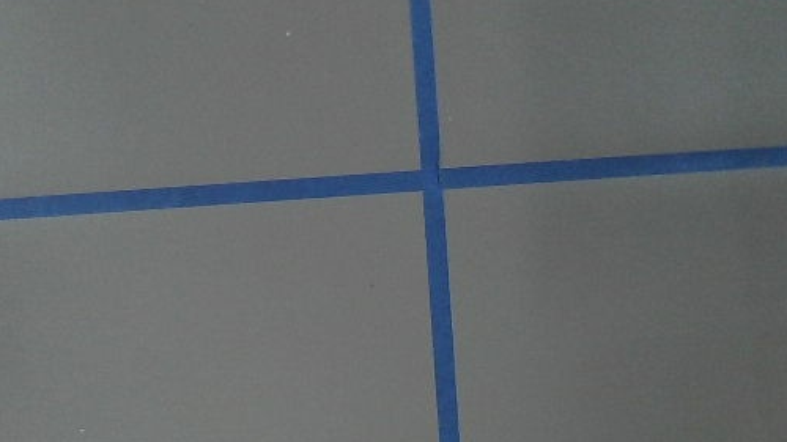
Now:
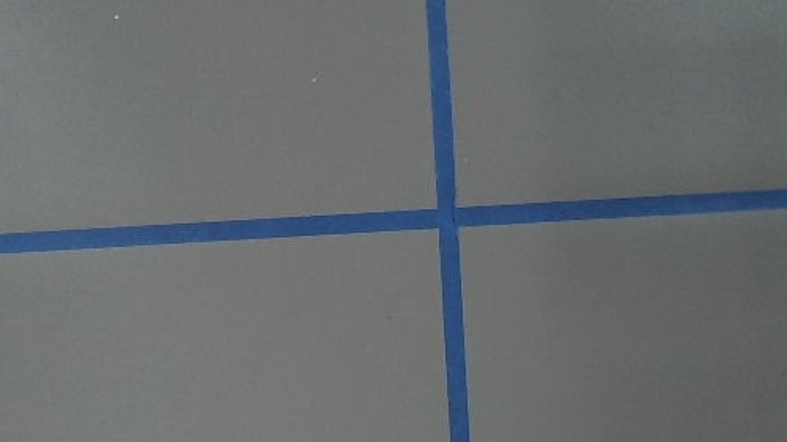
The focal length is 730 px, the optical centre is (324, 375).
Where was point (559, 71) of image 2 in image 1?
[548, 23]
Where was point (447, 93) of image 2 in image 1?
[430, 47]
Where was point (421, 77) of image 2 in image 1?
[402, 31]
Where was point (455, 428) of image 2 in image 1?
[442, 401]
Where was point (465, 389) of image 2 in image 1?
[451, 360]
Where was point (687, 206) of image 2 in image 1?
[682, 165]
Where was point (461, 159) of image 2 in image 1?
[446, 117]
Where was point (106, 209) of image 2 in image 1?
[70, 175]
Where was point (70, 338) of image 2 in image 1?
[35, 312]
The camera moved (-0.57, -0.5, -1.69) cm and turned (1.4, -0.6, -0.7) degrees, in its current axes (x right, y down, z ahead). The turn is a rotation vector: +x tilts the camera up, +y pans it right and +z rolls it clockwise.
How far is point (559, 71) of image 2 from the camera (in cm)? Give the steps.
Same point in image 1: (548, 23)
Lens distortion: small
Corrected for the turn = (548, 23) rotated by (-1.4, 0.6, 0.7) degrees = (558, 46)
Parallax in y = 46 - 71 = -25 px
Pixels from centre = 46 - 375 = -329 px
Depth = (focal length * move down - pixels from centre * move ahead) / parallax = (730 * (-0.5) - (-329) * (-1.69)) / (-25) = (-365 - 556.01) / (-25) = -921.01 / (-25) = 36.8 cm
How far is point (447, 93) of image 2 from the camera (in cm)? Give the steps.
Same point in image 1: (430, 47)
Lens distortion: small
Corrected for the turn = (430, 47) rotated by (-1.4, 0.6, 0.7) degrees = (441, 69)
Parallax in y = 69 - 93 = -24 px
Pixels from centre = 69 - 375 = -306 px
Depth = (focal length * move down - pixels from centre * move ahead) / parallax = (730 * (-0.5) - (-306) * (-1.69)) / (-24) = (-365 - 517.14) / (-24) = -882.14 / (-24) = 36.8 cm
